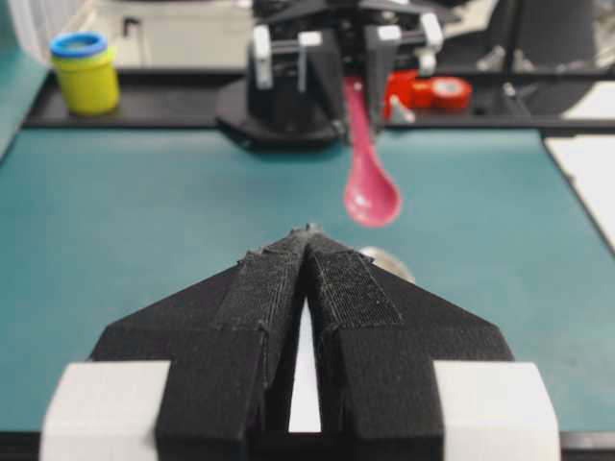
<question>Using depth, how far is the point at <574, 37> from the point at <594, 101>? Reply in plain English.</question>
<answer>It's about 0.308m.</answer>
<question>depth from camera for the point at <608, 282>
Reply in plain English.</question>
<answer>Maybe 0.536m.</answer>
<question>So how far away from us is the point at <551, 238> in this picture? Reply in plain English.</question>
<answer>That's 0.584m.</answer>
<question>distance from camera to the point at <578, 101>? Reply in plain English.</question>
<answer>Depth: 1.119m.</answer>
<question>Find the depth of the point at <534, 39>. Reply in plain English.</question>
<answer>The depth is 1.307m.</answer>
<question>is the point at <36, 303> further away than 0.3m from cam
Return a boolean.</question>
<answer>True</answer>
